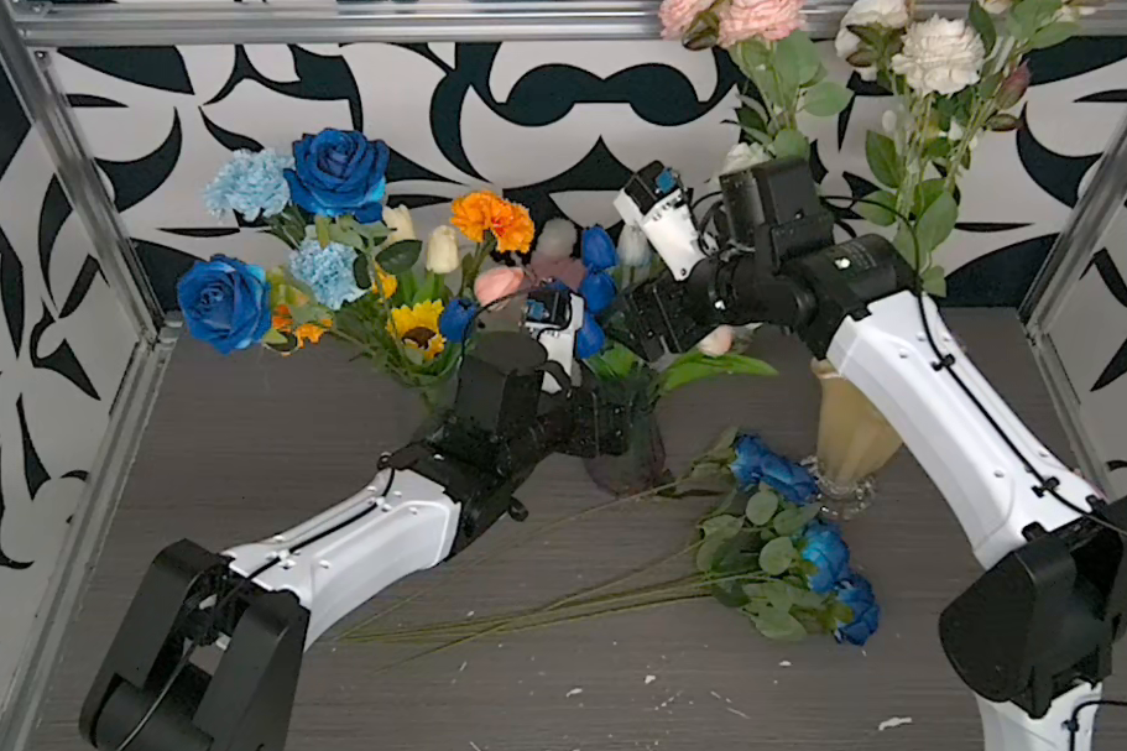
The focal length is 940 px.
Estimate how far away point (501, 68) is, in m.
1.013
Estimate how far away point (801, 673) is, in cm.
93.0
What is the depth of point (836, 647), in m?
0.935
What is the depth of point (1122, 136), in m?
1.060
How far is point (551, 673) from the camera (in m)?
0.923
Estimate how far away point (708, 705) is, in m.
0.910
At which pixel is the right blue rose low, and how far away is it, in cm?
(823, 608), 93.2 cm
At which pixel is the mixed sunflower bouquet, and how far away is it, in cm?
(309, 239), 66.8 cm
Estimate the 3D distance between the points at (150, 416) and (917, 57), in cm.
92.0
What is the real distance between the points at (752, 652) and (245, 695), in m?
0.590
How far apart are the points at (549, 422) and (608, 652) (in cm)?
28.7
